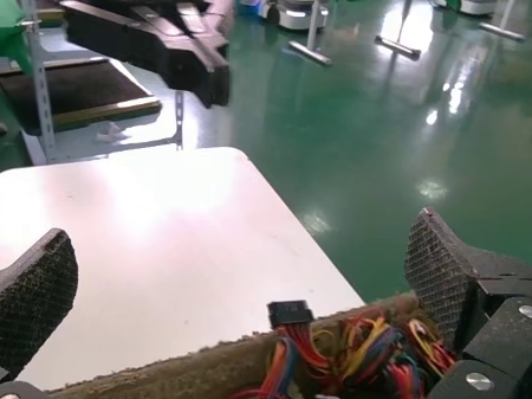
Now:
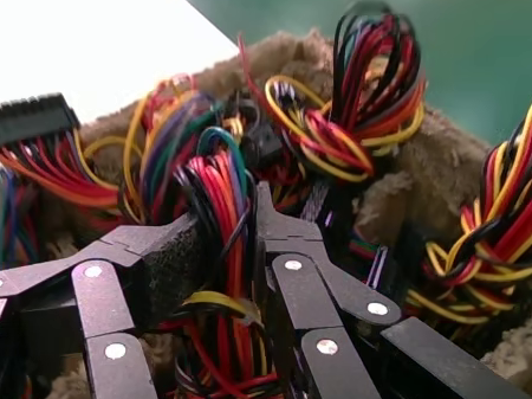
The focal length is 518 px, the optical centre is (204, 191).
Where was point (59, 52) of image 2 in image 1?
[187, 218]
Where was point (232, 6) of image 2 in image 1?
[287, 189]
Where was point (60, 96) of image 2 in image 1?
[305, 302]
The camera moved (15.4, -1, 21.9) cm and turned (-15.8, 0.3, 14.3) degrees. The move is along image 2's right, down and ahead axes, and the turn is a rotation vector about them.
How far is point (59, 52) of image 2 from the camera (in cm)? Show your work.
Same point in image 1: (187, 218)
Lens distortion: small
With the camera's turn undone = (187, 218) rotated by (15.8, -0.3, -14.3) degrees = (173, 79)
Shift in x = 173 − 59 = 114 px
Pixels from centre = 173 − 204 = -31 px
Depth = (focal length × move right − pixels from centre × move ahead) / shift = (518 × 15.4 − (-31) × 21.9) / 114 = (7977.2 − (-678.9)) / 114 = 8656.1 / 114 = 75.9 cm
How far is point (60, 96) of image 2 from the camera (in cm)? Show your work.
Same point in image 1: (305, 302)
Lens distortion: small
With the camera's turn undone = (305, 302) rotated by (15.8, -0.3, -14.3) degrees = (307, 131)
Shift in x = 307 − 60 = 247 px
Pixels from centre = 307 − 204 = 103 px
Depth = (focal length × move right − pixels from centre × move ahead) / shift = (518 × 15.4 − 103 × 21.9) / 247 = (7977.2 − 2255.7) / 247 = 5721.5 / 247 = 23.2 cm
